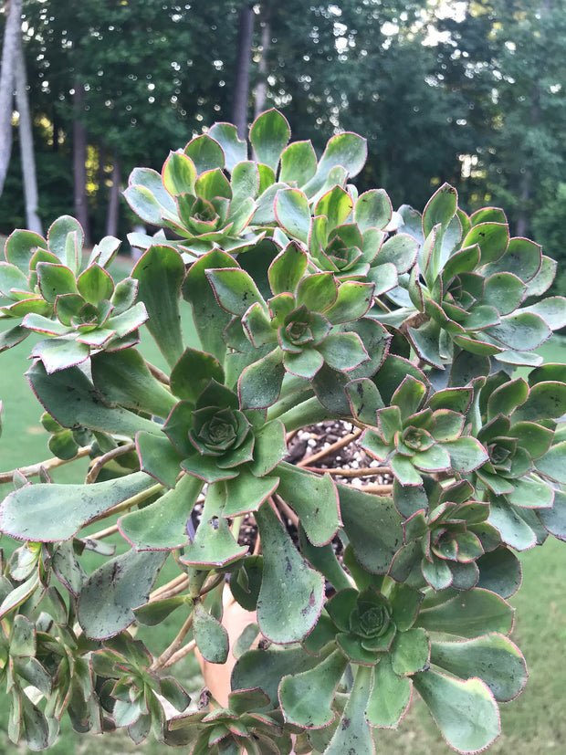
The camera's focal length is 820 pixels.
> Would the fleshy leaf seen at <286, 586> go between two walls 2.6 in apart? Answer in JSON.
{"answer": true}
